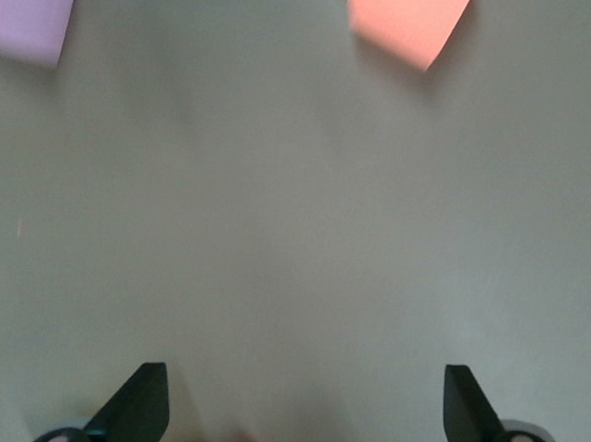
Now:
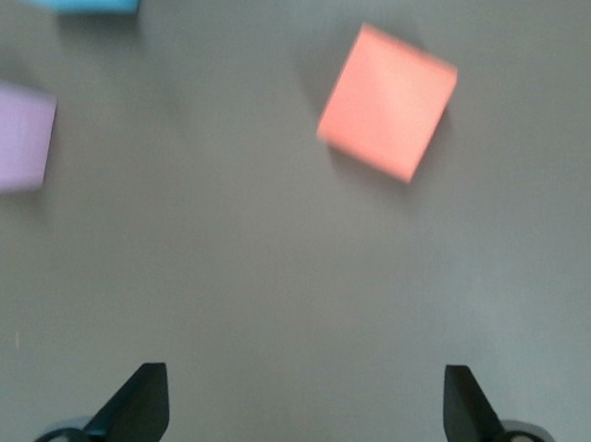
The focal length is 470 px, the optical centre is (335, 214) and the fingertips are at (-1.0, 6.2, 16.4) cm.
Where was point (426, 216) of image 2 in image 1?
[446, 116]
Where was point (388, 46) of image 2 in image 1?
out of view
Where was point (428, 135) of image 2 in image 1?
[457, 15]
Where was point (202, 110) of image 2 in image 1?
out of view
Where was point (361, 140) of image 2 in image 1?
[387, 21]
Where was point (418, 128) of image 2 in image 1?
[448, 6]
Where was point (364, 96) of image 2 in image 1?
out of view
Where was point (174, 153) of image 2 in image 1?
[197, 37]
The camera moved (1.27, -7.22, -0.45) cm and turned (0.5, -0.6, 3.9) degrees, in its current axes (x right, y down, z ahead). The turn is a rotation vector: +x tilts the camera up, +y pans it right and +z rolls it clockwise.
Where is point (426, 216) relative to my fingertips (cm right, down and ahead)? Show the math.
Match in image 1: (446, 116)
Lens distortion: small
Corrected for the turn = (446, 116) rotated by (-0.5, 0.6, -3.9) degrees = (444, 113)
Disparity in y = 113 - 216 = -103 px
Pixels from centre = 113 - 214 = -101 px
Depth = (focal length * move down - pixels from centre * move ahead) / disparity = (470 * (-7.22) - (-101) * (-0.45)) / (-103) = (-3393.4 - 45.45) / (-103) = -3438.85 / (-103) = 33.4 cm
Right of the camera = (x - centre x) * depth / focal length = (426 - 335) * 33.4 / 470 = 6.5 cm
Down from the camera = (y - centre y) * depth / focal length = (216 - 214) * 33.4 / 470 = 0.1 cm
Offset = (right, down, depth) - fingertips = (6.5, 0.1, 33.4) - (-1.0, 6.2, 16.4) = (7.5, -6.1, 17.0) cm
Is that point where the fingertips would close? no
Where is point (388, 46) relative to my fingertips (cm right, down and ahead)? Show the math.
Match in image 1: out of view, so can't triangulate
Estimated depth: about 25.5 cm
Right of the camera = (x - centre x) * depth / focal length = (388 - 335) * 25.5 / 470 = 2.9 cm
Down from the camera = (y - centre y) * depth / focal length = (46 - 214) * 25.5 / 470 = -9.1 cm
Offset = (right, down, depth) - fingertips = (2.9, -9.1, 25.5) - (-1.0, 6.2, 16.4) = (3.9, -15.3, 9.1) cm
Is that point where the fingertips would close? no
